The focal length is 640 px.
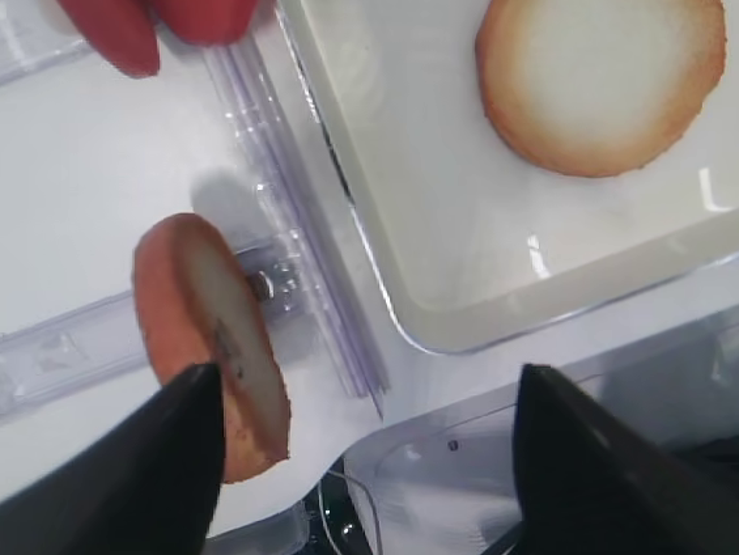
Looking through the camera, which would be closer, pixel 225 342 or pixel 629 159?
pixel 225 342

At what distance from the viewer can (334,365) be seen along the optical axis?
11.75 inches

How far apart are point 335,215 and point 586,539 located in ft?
0.655

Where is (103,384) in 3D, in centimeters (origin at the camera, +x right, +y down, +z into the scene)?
(-11.8, 4.7, 29.0)

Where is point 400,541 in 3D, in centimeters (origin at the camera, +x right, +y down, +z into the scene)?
(2.8, 23.6, 59.6)

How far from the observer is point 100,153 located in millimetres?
259

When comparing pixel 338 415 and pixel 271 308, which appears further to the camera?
pixel 338 415

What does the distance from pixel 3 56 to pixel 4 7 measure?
18 millimetres

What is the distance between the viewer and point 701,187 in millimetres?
287

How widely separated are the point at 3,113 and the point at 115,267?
0.074 meters

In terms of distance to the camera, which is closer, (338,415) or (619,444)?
(619,444)

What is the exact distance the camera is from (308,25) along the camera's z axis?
0.250 m

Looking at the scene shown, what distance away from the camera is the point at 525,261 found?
29.1 cm

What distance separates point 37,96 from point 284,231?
110 mm

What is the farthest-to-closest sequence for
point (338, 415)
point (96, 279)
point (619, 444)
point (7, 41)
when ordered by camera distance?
point (338, 415) > point (96, 279) > point (7, 41) > point (619, 444)

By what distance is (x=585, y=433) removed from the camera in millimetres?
91

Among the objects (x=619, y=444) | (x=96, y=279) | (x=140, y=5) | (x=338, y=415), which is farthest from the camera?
(x=338, y=415)

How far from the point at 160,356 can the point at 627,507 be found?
5.59 inches

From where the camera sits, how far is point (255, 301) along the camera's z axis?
0.874 ft

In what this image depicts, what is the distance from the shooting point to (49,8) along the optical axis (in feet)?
0.789

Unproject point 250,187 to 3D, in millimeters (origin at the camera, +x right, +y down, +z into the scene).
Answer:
(-50, -38, 268)

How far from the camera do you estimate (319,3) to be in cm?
24.8
